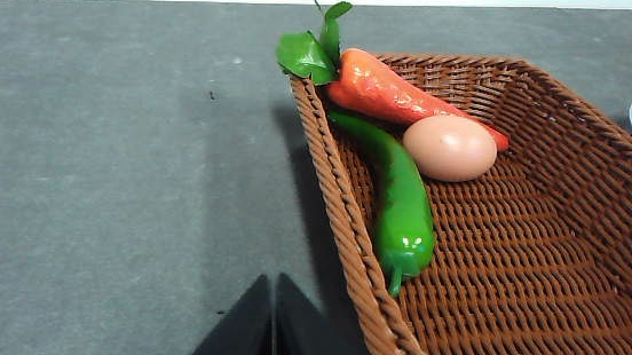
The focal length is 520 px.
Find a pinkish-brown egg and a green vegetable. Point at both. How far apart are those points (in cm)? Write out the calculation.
Pinkish-brown egg: at (452, 148), depth ~ 33.0 cm
Green vegetable: at (305, 56), depth ~ 35.5 cm
Offset in the image plane ~ 11.2 cm
Depth offset = 35.5 - 33.0 = 2.5 cm
Straight-line distance = sqrt(offset in the image plane**2 + depth offset**2) = sqrt(11.2**2 + 2.5**2) = 11.5 cm
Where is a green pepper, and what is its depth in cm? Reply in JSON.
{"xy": [404, 239], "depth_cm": 25.7}
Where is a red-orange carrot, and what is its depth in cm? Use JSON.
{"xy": [369, 87], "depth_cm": 35.6}
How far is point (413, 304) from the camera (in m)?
0.26
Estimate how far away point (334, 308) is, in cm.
27.0
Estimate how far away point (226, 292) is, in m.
0.28
